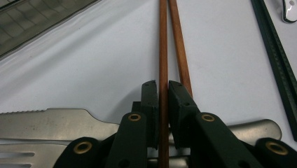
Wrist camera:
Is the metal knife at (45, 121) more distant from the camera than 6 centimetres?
yes

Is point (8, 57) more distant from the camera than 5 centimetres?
yes

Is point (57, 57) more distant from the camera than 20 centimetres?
no

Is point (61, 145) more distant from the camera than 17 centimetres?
no

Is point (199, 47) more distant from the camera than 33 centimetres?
no

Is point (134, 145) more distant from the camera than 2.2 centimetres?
yes

